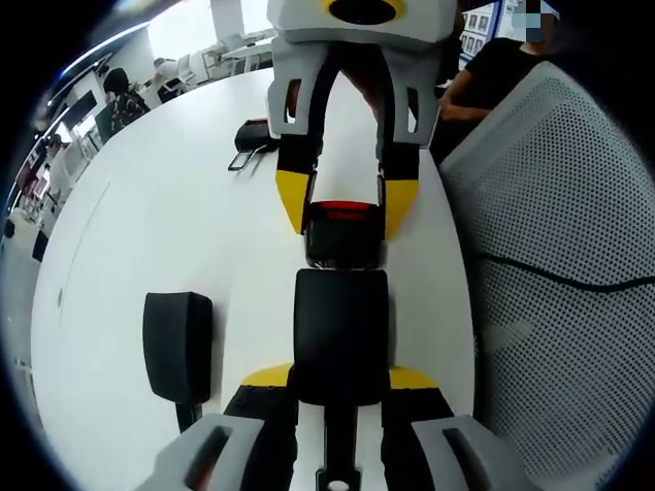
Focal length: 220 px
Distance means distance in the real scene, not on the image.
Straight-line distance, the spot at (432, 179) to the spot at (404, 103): 0.113 m.
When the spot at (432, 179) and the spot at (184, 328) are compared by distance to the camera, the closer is the spot at (184, 328).
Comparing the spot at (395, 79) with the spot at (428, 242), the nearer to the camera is the spot at (395, 79).
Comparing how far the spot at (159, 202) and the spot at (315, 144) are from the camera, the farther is the spot at (159, 202).
